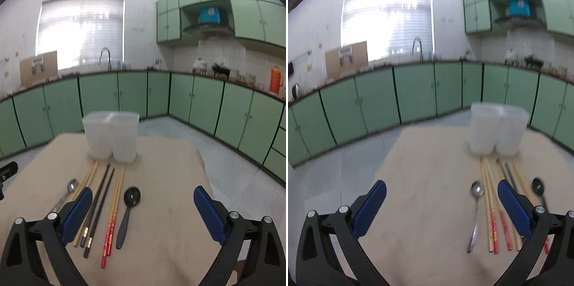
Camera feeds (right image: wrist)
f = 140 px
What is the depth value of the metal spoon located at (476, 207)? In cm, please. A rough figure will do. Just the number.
21
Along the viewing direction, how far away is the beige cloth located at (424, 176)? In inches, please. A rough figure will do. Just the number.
12
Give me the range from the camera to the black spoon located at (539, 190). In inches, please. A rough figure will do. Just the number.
8
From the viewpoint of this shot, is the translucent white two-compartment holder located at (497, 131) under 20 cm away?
no
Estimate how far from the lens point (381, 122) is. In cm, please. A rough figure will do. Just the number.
151
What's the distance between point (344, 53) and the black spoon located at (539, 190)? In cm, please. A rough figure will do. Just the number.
190
